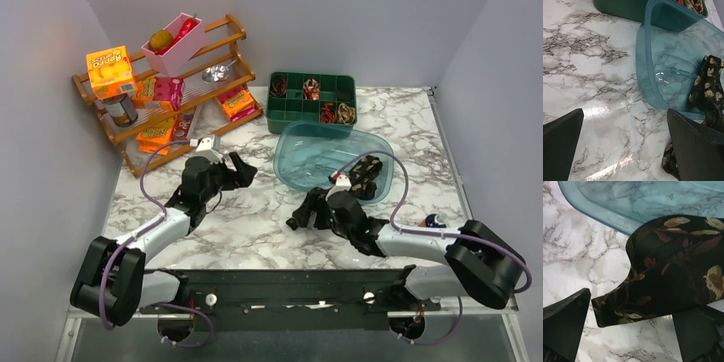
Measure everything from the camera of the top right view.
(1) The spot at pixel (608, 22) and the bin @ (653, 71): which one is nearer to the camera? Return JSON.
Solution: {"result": "bin @ (653, 71)"}
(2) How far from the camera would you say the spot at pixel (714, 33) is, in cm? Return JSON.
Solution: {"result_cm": 61.4}
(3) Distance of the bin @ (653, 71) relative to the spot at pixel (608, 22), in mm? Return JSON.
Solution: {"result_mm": 168}
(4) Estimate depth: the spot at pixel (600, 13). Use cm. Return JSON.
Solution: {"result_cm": 32.5}
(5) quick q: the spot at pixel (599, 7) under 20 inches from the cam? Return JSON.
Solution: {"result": true}
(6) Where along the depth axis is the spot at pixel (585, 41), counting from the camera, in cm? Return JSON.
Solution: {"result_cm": 28.7}
